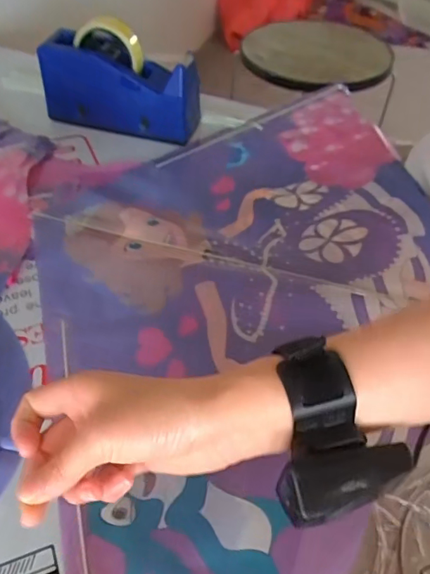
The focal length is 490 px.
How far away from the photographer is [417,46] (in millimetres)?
2512

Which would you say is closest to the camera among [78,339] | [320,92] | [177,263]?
[78,339]

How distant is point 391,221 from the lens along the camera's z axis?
1.926 feet

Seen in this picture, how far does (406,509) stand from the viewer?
80.4 centimetres

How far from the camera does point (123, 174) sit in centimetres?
62.5

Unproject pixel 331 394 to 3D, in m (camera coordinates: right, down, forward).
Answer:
(0.060, 0.056, 0.256)

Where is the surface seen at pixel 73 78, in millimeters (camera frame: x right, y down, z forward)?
(-186, -272, 670)

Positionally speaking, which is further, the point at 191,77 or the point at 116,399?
the point at 191,77

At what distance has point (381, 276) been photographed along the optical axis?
51.8cm

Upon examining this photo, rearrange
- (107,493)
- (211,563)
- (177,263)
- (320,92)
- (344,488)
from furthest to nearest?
(320,92), (177,263), (211,563), (107,493), (344,488)

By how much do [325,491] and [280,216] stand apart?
0.395 m

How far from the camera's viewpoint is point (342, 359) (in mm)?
270

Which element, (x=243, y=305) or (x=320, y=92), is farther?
(x=320, y=92)

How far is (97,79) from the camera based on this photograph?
666 mm

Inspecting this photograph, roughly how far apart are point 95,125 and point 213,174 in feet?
0.643

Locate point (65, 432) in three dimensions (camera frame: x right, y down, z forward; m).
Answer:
(-0.089, 0.086, 0.284)

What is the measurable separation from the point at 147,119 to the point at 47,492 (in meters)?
0.545

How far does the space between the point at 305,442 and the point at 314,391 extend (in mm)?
28

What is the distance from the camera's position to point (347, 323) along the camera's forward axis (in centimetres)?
47.3

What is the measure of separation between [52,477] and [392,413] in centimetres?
18.8

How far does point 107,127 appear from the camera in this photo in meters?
0.707

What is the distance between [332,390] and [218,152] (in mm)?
495

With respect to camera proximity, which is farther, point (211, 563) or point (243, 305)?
point (243, 305)
